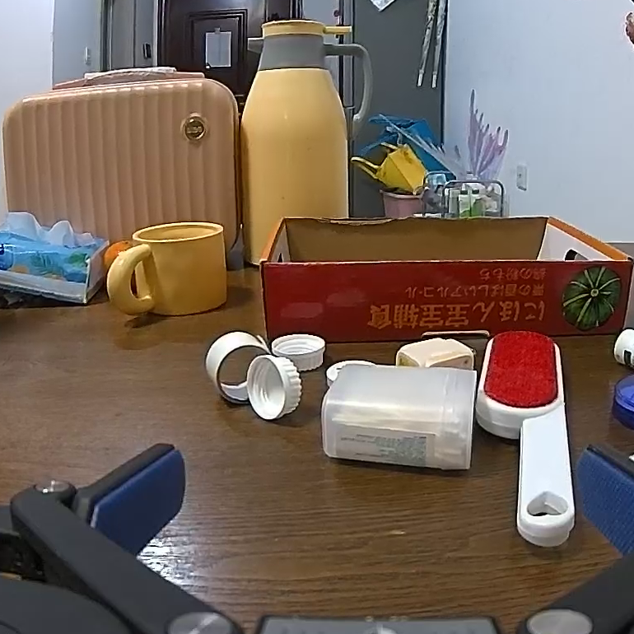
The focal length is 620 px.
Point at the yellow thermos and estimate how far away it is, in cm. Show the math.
Location: (299, 137)
Opposite edges: (239, 135), (350, 153)
Span in pixels = √((350 − 239)² + (153 − 135)²) = 112 px
Actual span ≈ 14.2 cm
Distance = focal length × actual span / span in pixels = 620 × 14.2 / 112 = 78.6 cm
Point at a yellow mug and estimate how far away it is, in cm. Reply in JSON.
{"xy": [175, 268], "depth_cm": 56.5}
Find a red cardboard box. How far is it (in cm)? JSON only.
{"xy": [443, 293], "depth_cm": 50.7}
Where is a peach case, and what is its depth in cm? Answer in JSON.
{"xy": [122, 161], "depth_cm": 67.8}
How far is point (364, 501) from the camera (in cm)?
30.3
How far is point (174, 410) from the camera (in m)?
0.394
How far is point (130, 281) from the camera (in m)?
0.589
